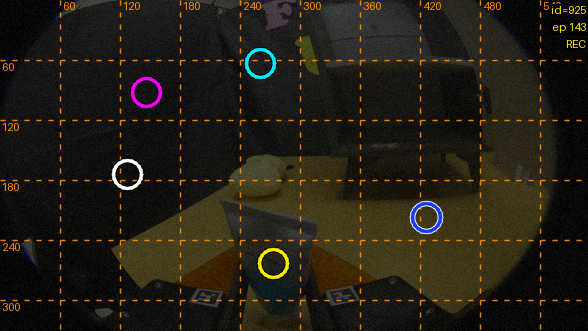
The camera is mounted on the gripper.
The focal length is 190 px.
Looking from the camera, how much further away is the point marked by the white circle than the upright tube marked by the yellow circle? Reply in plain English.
Compared with the upright tube marked by the yellow circle, the point marked by the white circle is farther from the lens by 45.4 cm.
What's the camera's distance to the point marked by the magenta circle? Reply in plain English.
From where the picture was taken, the point marked by the magenta circle is about 57.7 cm away.
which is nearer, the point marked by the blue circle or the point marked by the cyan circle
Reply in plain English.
Of the two, the point marked by the blue circle and the point marked by the cyan circle, the one nearest the camera is the point marked by the blue circle.
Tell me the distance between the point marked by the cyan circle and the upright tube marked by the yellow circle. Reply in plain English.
In the real scene, the point marked by the cyan circle and the upright tube marked by the yellow circle are separated by 102.0 cm, point to point.
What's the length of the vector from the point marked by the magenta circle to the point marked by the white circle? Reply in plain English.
The point marked by the magenta circle and the point marked by the white circle sit about 40.4 cm from each other.
